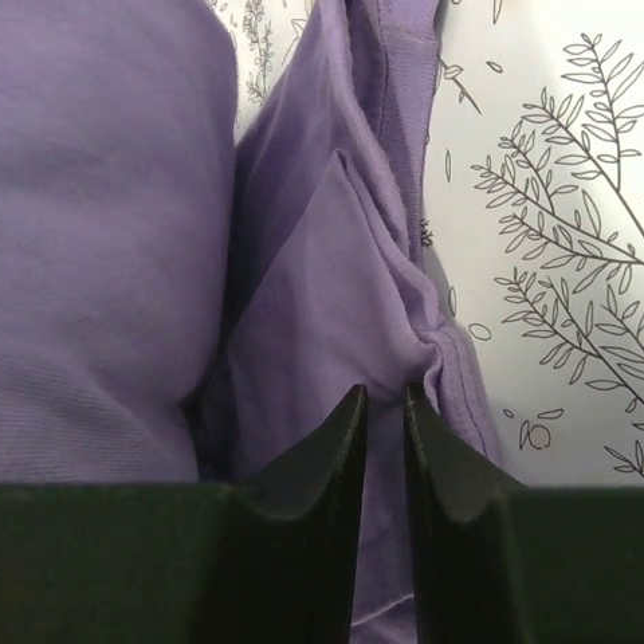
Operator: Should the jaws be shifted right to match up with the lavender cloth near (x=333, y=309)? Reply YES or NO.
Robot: NO
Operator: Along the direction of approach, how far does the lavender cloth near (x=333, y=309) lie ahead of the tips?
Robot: 20 millimeters
